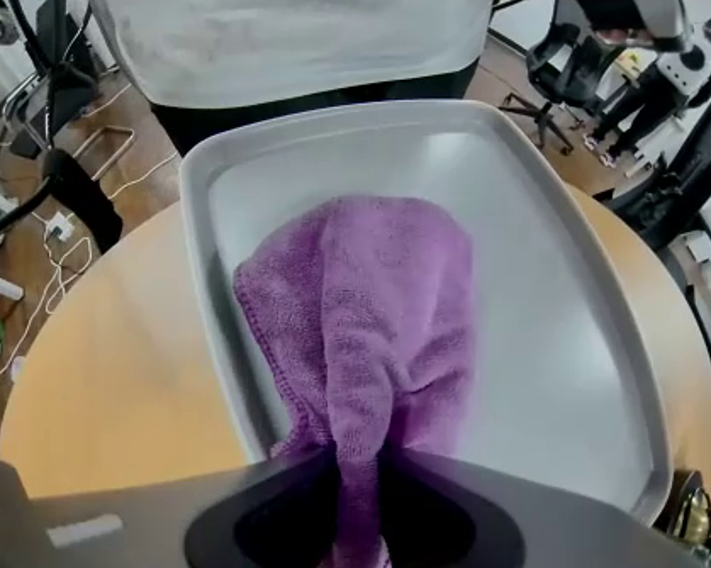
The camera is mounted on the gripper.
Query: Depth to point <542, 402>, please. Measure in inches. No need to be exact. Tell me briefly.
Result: The z-distance from the camera to point <542, 402> is 4 in.
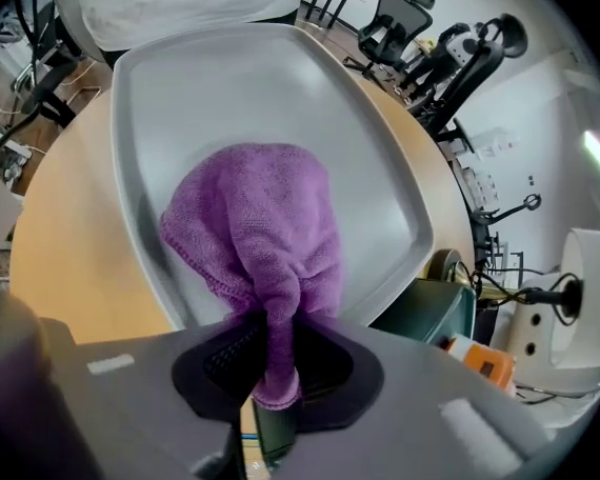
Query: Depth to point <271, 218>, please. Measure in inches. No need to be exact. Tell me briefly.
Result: The z-distance from the camera to point <271, 218> is 4 in.
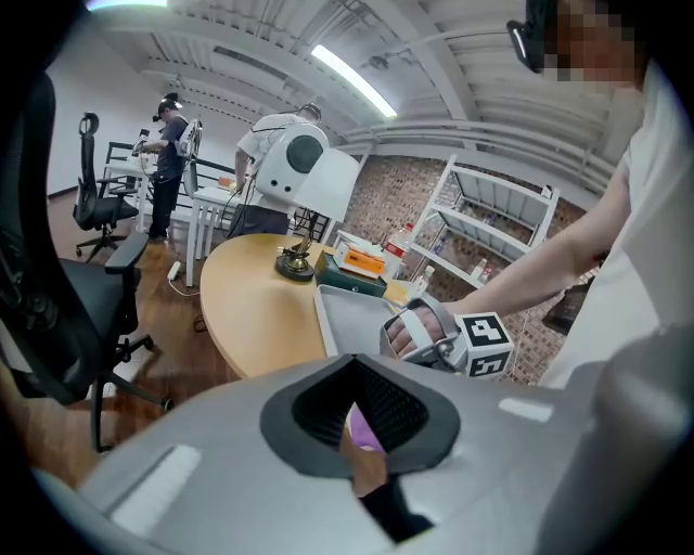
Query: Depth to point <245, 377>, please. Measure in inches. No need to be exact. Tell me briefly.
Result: The z-distance from the camera to point <245, 377> is 7 in.
